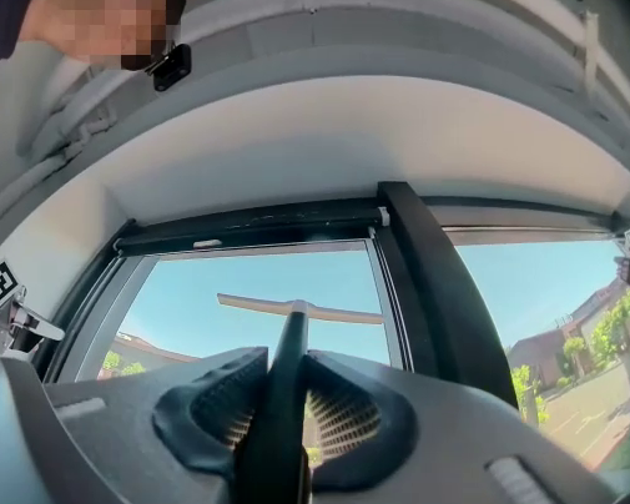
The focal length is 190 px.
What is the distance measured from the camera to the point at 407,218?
354 mm

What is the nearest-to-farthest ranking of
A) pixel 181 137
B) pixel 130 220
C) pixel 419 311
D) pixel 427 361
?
pixel 427 361, pixel 419 311, pixel 181 137, pixel 130 220

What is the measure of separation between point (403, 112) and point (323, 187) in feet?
0.80

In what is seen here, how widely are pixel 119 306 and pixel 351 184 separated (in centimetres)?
73.7

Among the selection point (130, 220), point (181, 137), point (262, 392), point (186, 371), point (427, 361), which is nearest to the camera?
point (186, 371)

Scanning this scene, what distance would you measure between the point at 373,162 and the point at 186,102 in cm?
44.6

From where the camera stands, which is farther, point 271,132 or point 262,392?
point 271,132

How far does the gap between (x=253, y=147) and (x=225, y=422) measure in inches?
18.06

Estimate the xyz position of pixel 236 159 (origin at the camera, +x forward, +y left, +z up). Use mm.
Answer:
(396, 179, 223)

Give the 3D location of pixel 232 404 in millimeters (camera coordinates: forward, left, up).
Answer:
(64, 35, -68)

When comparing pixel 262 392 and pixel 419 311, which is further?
pixel 419 311

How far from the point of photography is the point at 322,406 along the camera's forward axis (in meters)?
0.09

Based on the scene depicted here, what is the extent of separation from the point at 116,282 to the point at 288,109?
0.65 m

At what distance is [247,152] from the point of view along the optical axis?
1.274 ft

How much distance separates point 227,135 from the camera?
35.6 centimetres

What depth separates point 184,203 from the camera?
46.9 centimetres

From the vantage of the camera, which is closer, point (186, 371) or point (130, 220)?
point (186, 371)

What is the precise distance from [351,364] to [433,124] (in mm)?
486

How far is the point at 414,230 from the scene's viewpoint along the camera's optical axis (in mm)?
332

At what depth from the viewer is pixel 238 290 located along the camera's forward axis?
42.8 centimetres

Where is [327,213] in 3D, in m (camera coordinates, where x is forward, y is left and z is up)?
(0.394, -0.027, 0.079)

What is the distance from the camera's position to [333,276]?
42.9cm

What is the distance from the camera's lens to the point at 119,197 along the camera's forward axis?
0.42 metres
